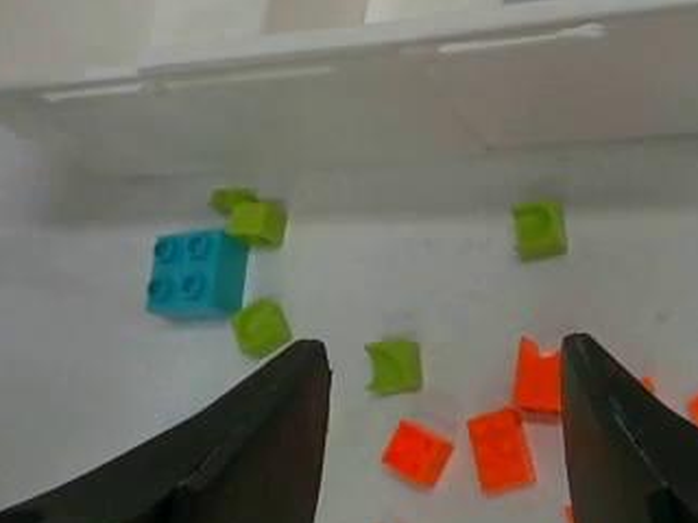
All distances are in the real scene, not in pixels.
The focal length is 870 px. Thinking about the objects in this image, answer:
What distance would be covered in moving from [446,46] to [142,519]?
18.6cm

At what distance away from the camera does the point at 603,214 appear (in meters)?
0.286

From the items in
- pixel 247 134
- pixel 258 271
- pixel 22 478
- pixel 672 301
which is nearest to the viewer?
pixel 672 301

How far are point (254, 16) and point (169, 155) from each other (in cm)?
8.1

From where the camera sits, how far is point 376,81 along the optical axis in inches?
10.46

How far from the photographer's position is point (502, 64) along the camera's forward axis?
24.3cm

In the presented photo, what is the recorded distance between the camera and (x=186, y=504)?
82 millimetres

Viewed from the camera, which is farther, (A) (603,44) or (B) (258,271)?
(B) (258,271)

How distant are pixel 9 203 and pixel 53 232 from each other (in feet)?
0.123

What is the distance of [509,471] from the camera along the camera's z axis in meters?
0.264

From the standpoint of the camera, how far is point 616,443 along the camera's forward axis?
0.092 m

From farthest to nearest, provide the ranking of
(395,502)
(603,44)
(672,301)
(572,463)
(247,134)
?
(247,134) > (395,502) > (672,301) > (603,44) > (572,463)

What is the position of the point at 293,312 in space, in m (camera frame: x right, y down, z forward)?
(-0.020, 0.019, 0.336)

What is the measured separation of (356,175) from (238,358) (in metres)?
0.084

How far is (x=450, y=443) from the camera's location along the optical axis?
0.288 meters

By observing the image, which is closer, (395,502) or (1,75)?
(395,502)

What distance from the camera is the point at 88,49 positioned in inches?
15.74

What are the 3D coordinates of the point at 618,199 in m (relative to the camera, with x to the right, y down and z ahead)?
(0.092, -0.021, 0.285)

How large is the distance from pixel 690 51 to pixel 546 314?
0.102 m

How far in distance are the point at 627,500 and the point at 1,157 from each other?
1.394ft

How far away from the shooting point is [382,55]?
0.247 meters

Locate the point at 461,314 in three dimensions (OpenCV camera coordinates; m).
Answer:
(0.040, 0.019, 0.301)

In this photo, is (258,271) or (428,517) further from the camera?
(258,271)
